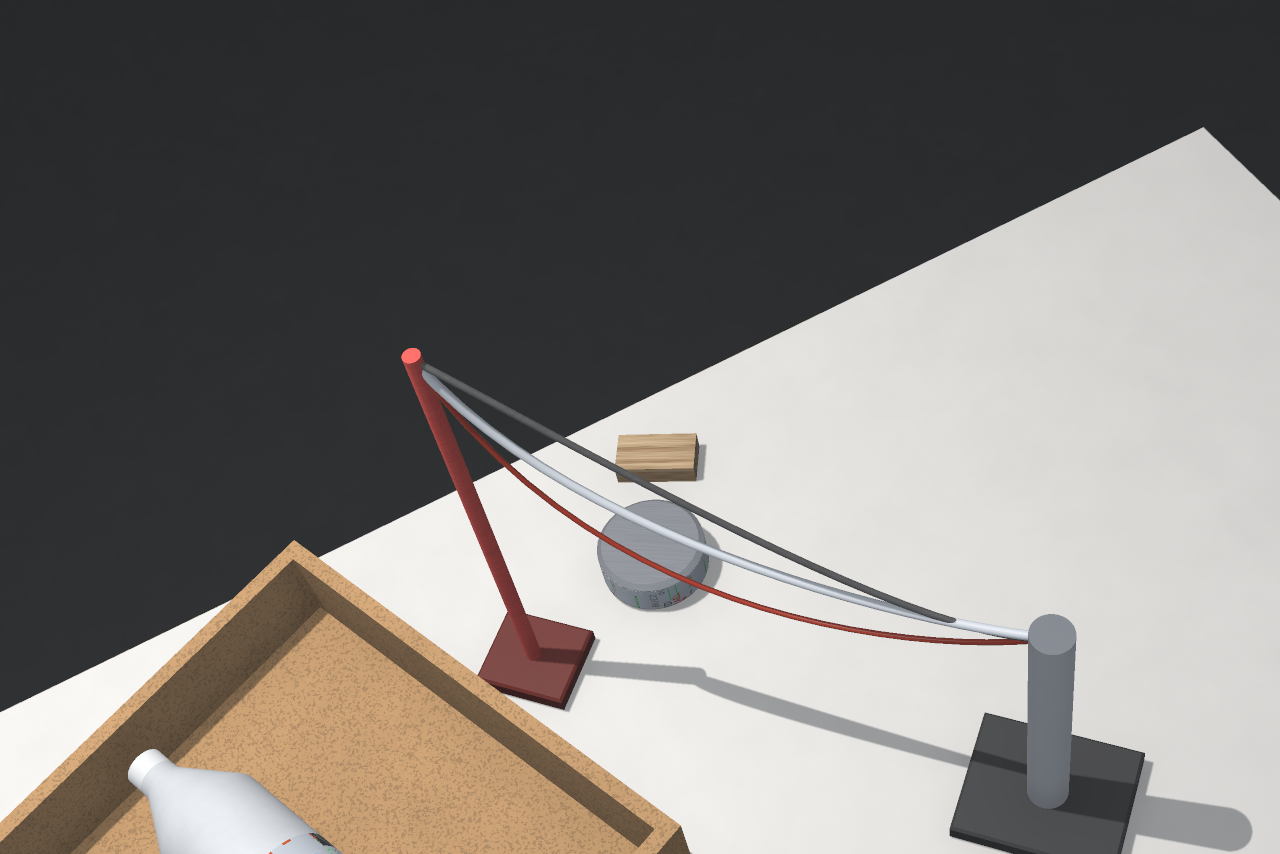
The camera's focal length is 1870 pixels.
The photo places the can at [642, 578] at a depth of one hundred forty-four centimetres.
Measured from the camera, the block at [659, 456] is one hundred fifty-two centimetres away.
The segment joining the block at [659, 456] and the can at [642, 578] has a length of thirteen centimetres.
Of the two, the spot at [932, 313] and the spot at [740, 834], the farther is the spot at [932, 313].
